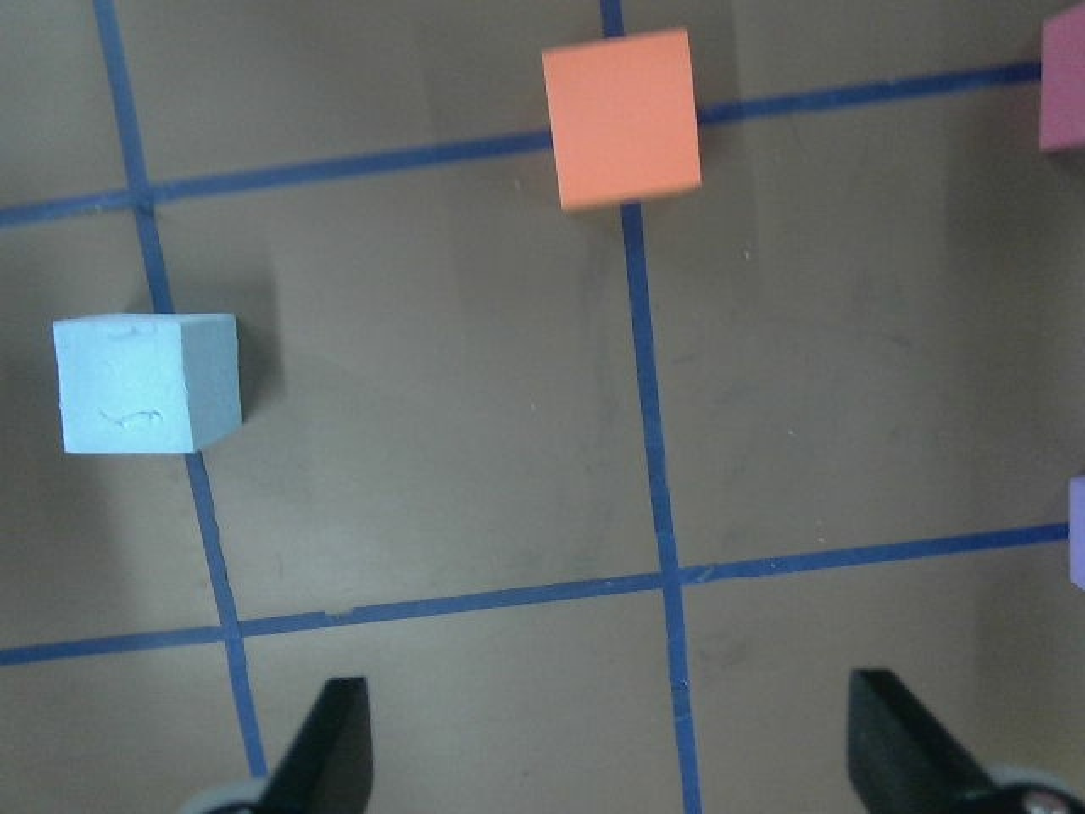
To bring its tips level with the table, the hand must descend 9.9 inches.
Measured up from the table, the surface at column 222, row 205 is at 0.0 inches.
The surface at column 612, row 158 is 2.4 inches above the table.
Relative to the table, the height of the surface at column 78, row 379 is 2.3 inches.
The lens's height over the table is 15.7 inches.
